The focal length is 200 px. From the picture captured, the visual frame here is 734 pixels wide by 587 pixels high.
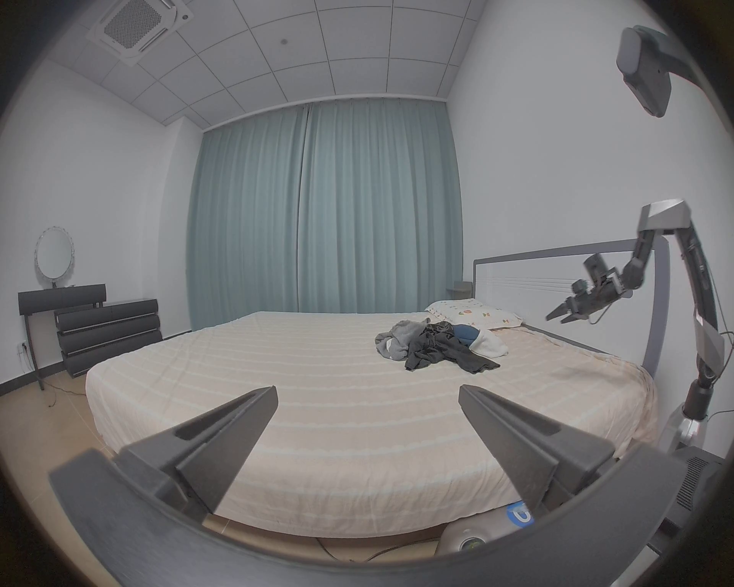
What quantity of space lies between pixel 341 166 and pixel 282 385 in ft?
6.85

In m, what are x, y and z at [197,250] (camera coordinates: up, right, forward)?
(0.535, -2.123, 2.002)

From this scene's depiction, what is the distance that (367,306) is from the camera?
195.2cm

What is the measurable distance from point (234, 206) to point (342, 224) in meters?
1.33

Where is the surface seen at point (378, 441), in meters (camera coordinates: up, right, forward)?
(-0.287, 0.023, 0.327)

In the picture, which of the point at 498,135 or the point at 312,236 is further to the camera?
the point at 312,236

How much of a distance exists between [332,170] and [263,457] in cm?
225.6

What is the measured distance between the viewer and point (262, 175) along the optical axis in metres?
1.88

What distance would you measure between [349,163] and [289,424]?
222.1 cm

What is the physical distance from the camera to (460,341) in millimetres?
788

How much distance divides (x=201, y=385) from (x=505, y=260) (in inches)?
66.52

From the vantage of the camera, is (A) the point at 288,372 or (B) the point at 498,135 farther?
(B) the point at 498,135

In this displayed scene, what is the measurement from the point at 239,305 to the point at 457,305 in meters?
2.20

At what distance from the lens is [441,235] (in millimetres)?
1931

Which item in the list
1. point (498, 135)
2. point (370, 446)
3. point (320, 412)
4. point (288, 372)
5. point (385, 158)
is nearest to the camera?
point (370, 446)

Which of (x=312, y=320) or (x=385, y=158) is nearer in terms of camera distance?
(x=312, y=320)

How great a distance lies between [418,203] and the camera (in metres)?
1.88

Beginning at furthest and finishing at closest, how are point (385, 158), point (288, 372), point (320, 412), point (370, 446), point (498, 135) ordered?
point (385, 158) > point (498, 135) > point (288, 372) > point (320, 412) > point (370, 446)

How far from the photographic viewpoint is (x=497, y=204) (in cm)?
123.6

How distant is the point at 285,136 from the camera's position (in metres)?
1.84

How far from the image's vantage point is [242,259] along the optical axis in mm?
1958

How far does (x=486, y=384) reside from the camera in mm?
486

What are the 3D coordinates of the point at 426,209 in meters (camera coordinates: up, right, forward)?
(0.856, 0.622, 1.898)
